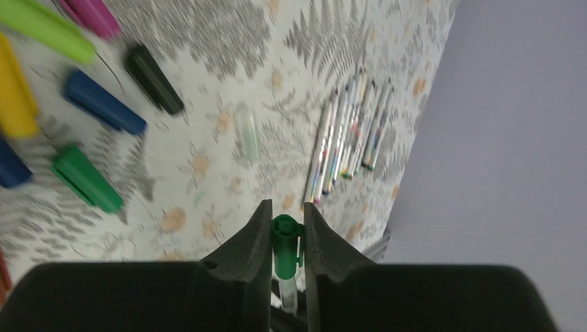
Input: Which one is more in the foreground, the loose caps at (48, 28) or the point at (316, 36)?
Output: loose caps at (48, 28)
Input: Tell me the depth offset from the green cap at (283, 238) to the point at (111, 200). Measure in mm.
Output: 28
Input: please estimate depth for the point at (515, 229)
Measure in mm.
Output: 620
Input: How far back from the lens is the point at (554, 245) (mm)?
Output: 584
Input: I'd like the distance from the camera to the point at (25, 76). Measure in mm.
Output: 121
Input: i need the depth for the point at (502, 25)
Measure in mm.
Output: 620
Input: how far apart the point at (515, 229) and the loose caps at (48, 28)
Measure in mm.
Output: 776
Input: Estimate depth: the point at (570, 250). Measure in mm.
Output: 572
